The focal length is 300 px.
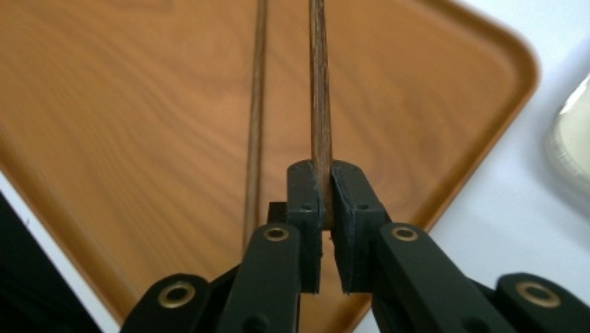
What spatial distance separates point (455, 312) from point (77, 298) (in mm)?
177

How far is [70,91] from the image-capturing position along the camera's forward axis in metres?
0.195

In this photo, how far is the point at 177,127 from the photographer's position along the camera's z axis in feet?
0.598

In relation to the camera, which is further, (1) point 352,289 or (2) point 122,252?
(2) point 122,252

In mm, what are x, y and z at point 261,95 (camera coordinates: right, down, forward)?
(-21, -44, 188)

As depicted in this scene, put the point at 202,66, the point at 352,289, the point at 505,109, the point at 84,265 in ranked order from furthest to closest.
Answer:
the point at 202,66, the point at 505,109, the point at 84,265, the point at 352,289

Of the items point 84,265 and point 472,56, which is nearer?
point 84,265

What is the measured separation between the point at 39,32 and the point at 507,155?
0.318m

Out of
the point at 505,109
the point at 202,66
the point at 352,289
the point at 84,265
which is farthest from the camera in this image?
the point at 202,66

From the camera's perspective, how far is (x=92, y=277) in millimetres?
150

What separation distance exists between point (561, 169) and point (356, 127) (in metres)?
0.110

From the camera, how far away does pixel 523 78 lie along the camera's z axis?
18.1cm

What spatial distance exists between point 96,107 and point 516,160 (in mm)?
253

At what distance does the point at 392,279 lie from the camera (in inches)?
2.44

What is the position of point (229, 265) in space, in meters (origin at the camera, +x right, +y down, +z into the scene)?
(-0.033, 0.050, 0.153)

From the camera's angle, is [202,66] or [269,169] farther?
[202,66]

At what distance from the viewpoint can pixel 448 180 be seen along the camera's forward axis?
0.537ft

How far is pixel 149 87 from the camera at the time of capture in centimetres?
19.4

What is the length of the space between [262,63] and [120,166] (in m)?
0.107

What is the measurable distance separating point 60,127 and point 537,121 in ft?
0.947

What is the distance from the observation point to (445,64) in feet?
0.628

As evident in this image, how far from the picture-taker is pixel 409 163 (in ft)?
0.554

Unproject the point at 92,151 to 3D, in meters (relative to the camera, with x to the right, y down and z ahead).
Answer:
(-0.120, -0.009, 0.179)
